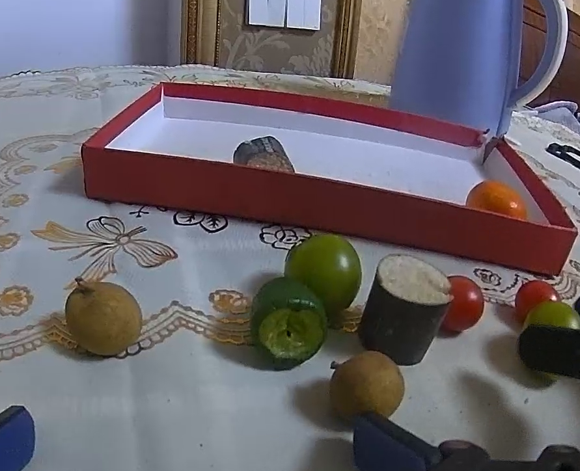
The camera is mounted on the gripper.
true distance the brown longan at pixel column 366, row 385 to the green fruit at pixel column 323, row 270	6.0 cm
farthest of the eggplant stub at pixel column 403, row 309 and the brown longan at pixel column 366, row 385	the eggplant stub
the point at column 368, row 148 z distance from camera	42.1 cm
camera-to-green fruit at pixel column 323, row 270 distance	20.2 cm
closer one (the point at column 234, row 362, the point at column 114, row 276)	the point at column 234, row 362
the point at column 439, row 190 distance from viewpoint	37.1 cm
distance from camera to the point at column 561, row 99	147.3 cm
